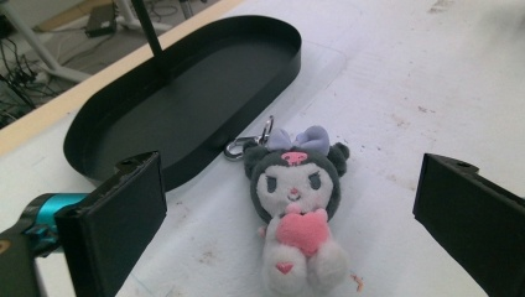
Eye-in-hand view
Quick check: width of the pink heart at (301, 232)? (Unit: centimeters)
2.9 cm.

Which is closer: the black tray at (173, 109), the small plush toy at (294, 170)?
The small plush toy.

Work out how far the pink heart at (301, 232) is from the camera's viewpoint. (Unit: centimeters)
14.8 cm.

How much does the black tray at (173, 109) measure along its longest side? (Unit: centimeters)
28.7 cm.

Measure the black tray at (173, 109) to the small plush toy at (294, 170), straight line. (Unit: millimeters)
186 mm.

